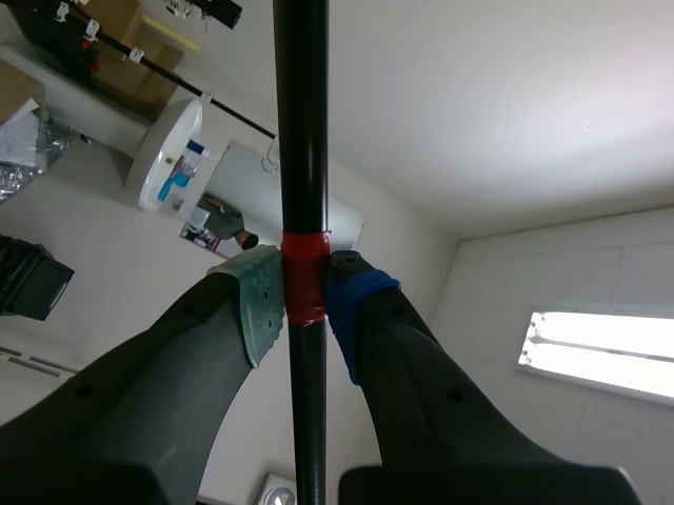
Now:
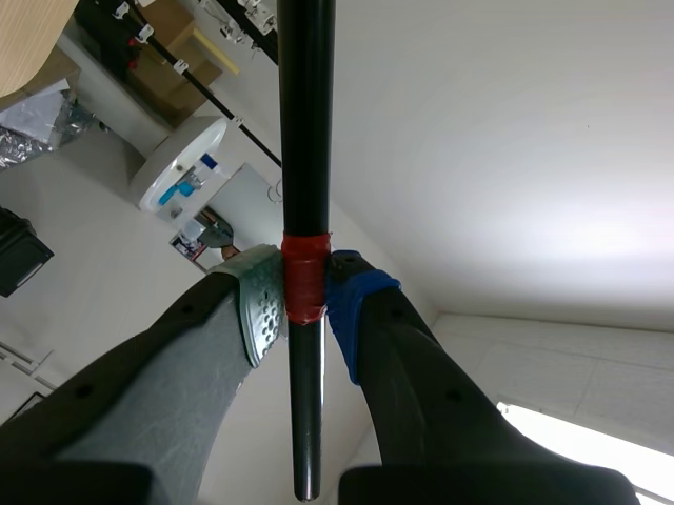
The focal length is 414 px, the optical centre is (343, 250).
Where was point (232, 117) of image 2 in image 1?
[201, 94]
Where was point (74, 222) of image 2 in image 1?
[84, 237]
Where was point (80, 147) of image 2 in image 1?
[68, 163]
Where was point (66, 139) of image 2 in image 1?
[52, 158]
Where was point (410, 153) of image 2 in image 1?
[388, 85]
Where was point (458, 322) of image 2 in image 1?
[479, 247]
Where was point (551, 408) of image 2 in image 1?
[585, 307]
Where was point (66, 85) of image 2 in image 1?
[35, 104]
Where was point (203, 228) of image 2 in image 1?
[208, 214]
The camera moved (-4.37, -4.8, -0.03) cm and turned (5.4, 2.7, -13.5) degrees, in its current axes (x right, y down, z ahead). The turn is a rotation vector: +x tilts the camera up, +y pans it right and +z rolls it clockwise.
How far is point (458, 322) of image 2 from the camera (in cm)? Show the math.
Same point in image 1: (479, 247)
Lens distortion: small
Corrected for the turn = (479, 247) rotated by (-5.4, -2.7, 13.5) degrees = (451, 315)
Shift in x = 451 - 458 = -7 px, too small to triangulate
Estimated depth ≈ 267.9 cm
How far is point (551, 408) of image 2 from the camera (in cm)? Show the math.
Same point in image 1: (585, 307)
Lens distortion: small
Corrected for the turn = (585, 307) rotated by (-5.4, -2.7, 13.5) degrees = (541, 398)
Shift in x = 541 - 551 = -10 px
Pixels from centre = 541 - 343 = 198 px
Depth = (focal length · move right - pixels from centre · move ahead) / shift = (414 · (-4.37) - 198 · (-0.03)) / (-10) = (-1809.18 - (-5.94)) / (-10) = -1803.24 / (-10) = 180.3 cm
